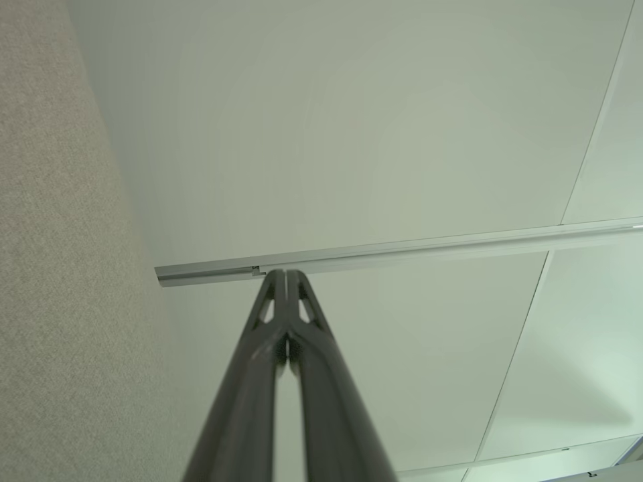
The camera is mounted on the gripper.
Q1. Nearer to camera: the silver rail @ 433,248, or the surface at 251,182? Tell me briefly.
A1. The surface at 251,182 sits closer.

Q2. Does the surface at 278,25 appear closer to the camera than the surface at 437,424 in this picture?
A2. Yes.

Q3. Which object has the greater depth, the surface at 579,277 or the surface at 160,449? Tell me briefly.
A3. The surface at 579,277 is the farther one.

Q4. I want to know how far the surface at 290,69 is from the camera. Tell me briefly.
A4. It's roughly 62.2 centimetres from the lens.

